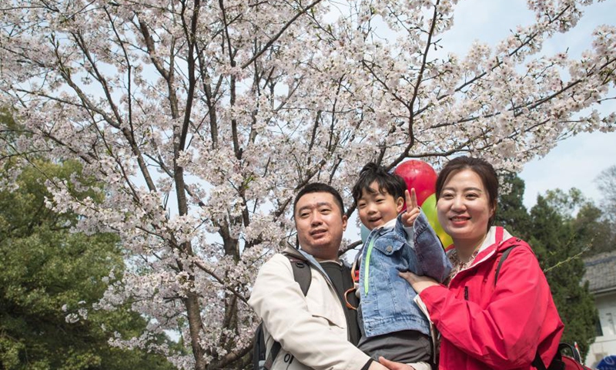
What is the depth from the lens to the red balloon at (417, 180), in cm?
294.5
